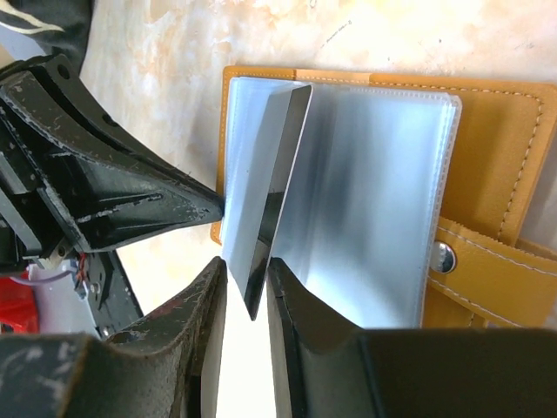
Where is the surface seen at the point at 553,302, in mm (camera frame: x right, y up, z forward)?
(74, -25, 105)

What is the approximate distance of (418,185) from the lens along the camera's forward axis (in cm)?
11.8

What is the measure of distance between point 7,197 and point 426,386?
8.17 inches

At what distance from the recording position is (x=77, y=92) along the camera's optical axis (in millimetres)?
193

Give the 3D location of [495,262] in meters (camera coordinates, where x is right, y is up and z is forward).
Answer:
(0.059, -0.014, 0.104)

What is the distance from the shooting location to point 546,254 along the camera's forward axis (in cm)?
10.8

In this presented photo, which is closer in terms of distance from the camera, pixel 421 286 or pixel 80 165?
pixel 421 286

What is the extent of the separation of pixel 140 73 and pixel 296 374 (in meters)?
0.303

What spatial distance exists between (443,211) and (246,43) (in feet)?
0.451

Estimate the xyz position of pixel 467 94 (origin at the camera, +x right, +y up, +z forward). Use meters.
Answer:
(0.059, 0.035, 0.119)

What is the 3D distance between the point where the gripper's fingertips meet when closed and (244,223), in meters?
0.023

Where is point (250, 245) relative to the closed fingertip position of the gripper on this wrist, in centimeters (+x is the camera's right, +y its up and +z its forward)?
(0.1, 0.7, 0.2)

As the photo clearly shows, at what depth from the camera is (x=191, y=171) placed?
256 millimetres

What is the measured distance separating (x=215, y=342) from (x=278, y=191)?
0.185ft

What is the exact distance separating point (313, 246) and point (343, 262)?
0.018 meters

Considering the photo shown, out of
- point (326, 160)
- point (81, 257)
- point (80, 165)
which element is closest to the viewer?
point (326, 160)

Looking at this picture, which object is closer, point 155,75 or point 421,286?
point 421,286

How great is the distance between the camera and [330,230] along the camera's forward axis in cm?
15.1

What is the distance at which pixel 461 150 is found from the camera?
0.121m

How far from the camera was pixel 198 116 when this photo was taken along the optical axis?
0.802 ft

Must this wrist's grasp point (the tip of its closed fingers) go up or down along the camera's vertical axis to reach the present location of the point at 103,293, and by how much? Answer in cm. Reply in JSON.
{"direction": "down", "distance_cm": 7.2}

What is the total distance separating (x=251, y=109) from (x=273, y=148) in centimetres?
4.2

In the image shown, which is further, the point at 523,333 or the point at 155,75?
the point at 155,75

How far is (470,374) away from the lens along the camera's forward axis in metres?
0.033

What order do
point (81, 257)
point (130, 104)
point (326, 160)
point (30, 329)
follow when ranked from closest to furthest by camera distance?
point (326, 160) < point (130, 104) < point (81, 257) < point (30, 329)

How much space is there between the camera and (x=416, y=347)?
0.034 m

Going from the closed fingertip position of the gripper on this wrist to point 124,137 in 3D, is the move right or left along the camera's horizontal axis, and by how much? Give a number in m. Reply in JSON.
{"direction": "left", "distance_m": 0.073}
